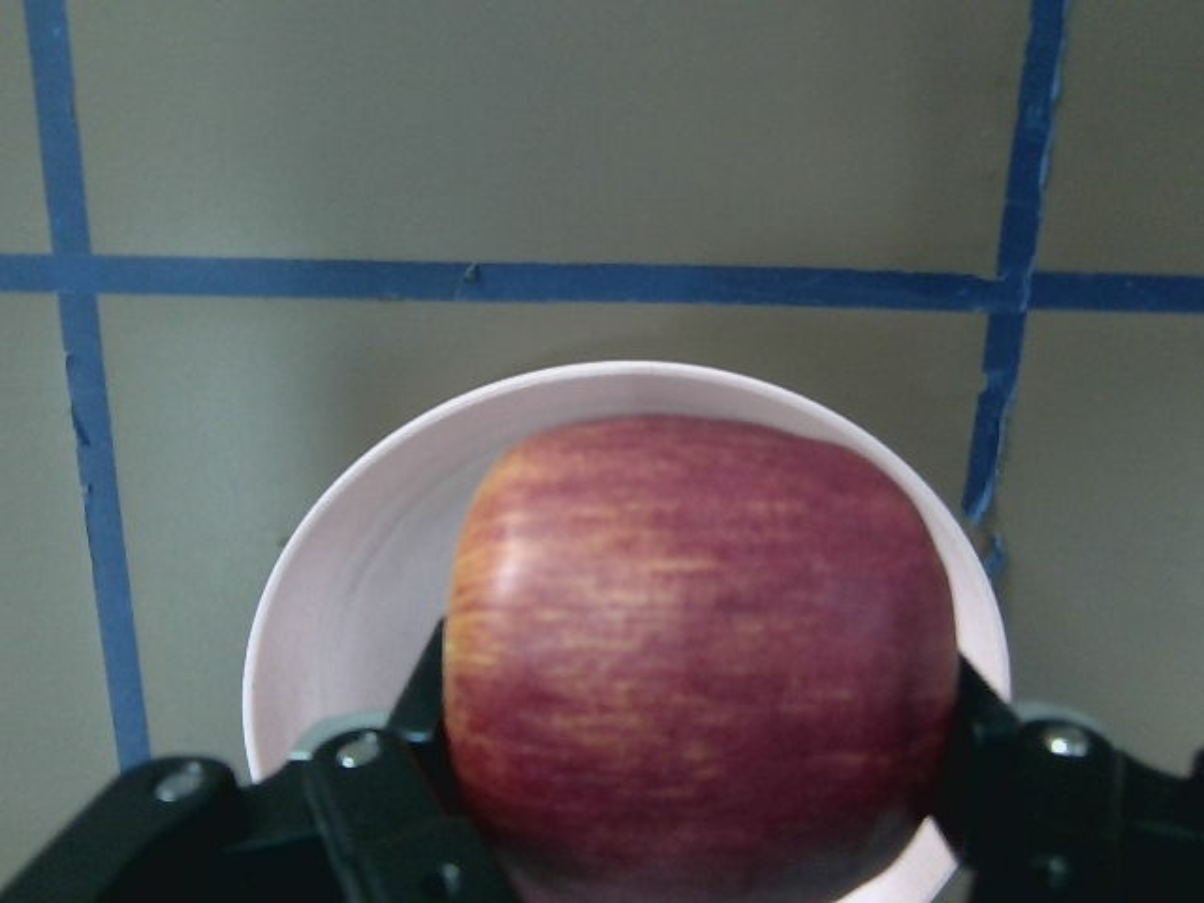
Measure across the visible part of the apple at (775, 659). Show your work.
Actual size: about 7.2 cm
Edges: (444, 659), (956, 659)
Size in pixels = 956 - 444 = 512 px
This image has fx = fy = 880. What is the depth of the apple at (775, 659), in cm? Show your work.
Depth = focal length * actual size / size in pixels = 880 * 7.2 / 512 = 12.4 cm
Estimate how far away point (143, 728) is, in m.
0.253
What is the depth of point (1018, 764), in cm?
10.2
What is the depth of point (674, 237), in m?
0.220
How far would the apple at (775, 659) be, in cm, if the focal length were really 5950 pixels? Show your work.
Depth = focal length * actual size / size in pixels = 5950 * 7.2 / 512 = 83.7 cm
